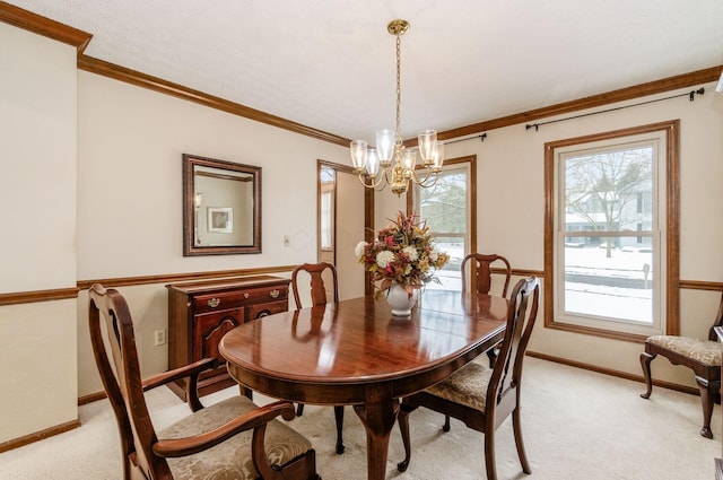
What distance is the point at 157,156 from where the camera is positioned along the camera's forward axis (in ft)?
9.37

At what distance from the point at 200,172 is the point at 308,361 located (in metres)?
2.46

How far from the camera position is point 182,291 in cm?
262

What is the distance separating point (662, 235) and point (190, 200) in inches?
161

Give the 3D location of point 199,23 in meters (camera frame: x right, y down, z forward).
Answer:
(-1.00, -1.33, 2.08)

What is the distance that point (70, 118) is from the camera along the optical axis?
219 cm

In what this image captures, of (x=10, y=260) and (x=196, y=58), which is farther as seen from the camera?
(x=196, y=58)

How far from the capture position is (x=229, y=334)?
1.69m

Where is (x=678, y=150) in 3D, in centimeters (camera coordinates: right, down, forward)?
(260, -73, 278)

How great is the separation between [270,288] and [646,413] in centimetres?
303

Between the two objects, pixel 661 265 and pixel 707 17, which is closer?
pixel 707 17

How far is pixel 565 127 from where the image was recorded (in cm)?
336

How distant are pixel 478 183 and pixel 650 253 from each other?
1727 mm

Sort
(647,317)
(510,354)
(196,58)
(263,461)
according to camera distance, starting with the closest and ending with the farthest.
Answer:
(263,461)
(510,354)
(196,58)
(647,317)

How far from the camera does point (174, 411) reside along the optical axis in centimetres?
241

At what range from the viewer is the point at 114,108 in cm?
263

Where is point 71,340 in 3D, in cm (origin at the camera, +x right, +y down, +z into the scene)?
(-188, 65, 220)

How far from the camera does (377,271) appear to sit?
1946 mm

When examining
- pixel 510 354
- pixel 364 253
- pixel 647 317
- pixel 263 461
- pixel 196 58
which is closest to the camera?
pixel 263 461

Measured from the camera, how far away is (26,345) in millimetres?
2047

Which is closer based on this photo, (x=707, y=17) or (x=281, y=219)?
(x=707, y=17)

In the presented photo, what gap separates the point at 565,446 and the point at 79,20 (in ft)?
12.8

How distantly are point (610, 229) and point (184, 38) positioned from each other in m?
3.81
